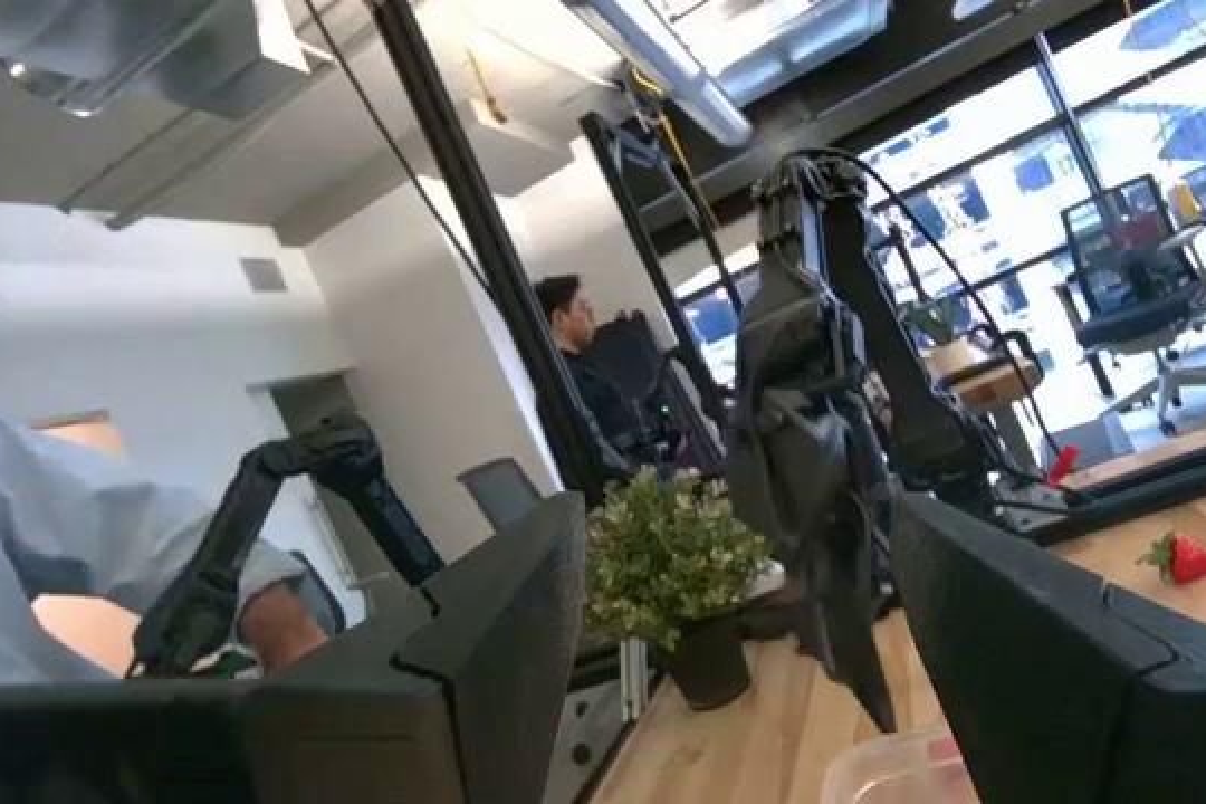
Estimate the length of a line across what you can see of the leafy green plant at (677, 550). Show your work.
Actual size ~ 15.6 cm
Edges: (670, 651), (683, 475)
Size in the image = sqrt((683 - 670)**2 + (651 - 475)**2) = 176 px
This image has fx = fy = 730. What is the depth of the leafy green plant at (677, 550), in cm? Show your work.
Depth = focal length * actual size / size in the image = 730 * 15.6 / 176 = 64.7 cm
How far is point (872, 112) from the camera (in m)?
4.26
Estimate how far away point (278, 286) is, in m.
4.09
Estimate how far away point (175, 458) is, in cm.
324.6
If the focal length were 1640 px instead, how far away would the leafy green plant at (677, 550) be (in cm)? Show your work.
Depth = focal length * actual size / size in the image = 1640 * 15.6 / 176 = 145.4 cm
